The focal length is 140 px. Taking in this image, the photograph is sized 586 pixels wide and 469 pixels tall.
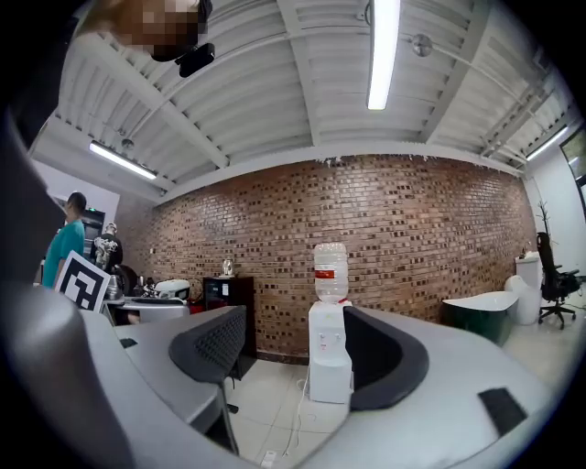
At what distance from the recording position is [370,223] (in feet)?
4.461

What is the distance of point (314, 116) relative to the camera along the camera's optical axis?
126.8 cm

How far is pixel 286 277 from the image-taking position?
1.457 m

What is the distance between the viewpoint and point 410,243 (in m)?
1.226

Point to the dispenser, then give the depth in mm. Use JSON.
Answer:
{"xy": [329, 362], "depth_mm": 762}

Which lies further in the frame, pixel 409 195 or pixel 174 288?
pixel 409 195

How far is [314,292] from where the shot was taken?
53.80 inches

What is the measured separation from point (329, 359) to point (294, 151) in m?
2.258

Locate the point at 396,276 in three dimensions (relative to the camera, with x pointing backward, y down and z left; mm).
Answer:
(-1209, 406, -1038)

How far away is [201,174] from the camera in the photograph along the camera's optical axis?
2166 mm

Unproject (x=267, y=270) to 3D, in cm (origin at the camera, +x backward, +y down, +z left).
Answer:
(-151.1, 38.3, 31.6)

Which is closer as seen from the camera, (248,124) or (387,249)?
(387,249)

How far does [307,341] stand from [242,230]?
1499 millimetres

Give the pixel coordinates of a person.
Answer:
(69, 243)

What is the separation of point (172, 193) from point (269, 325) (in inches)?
118.91

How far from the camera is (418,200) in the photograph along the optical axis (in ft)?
4.157

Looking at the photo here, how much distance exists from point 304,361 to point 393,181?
2.296 m

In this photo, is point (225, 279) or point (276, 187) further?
point (276, 187)

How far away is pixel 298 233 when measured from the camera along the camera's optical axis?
150.8cm
